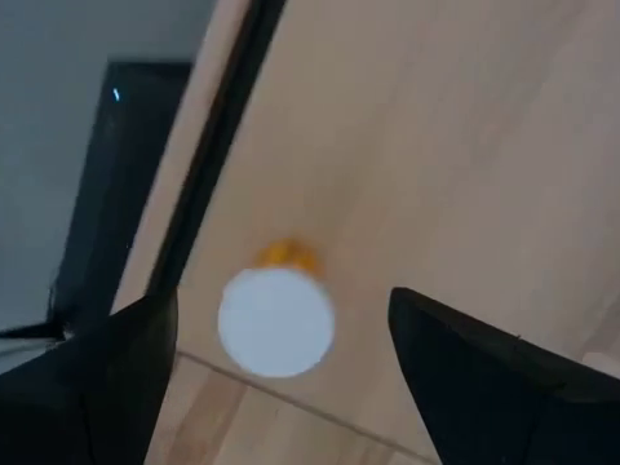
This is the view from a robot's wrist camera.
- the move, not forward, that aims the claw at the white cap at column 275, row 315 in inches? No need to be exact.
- left: 0in and down: 1in
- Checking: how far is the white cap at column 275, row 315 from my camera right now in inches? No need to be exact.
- around 6in
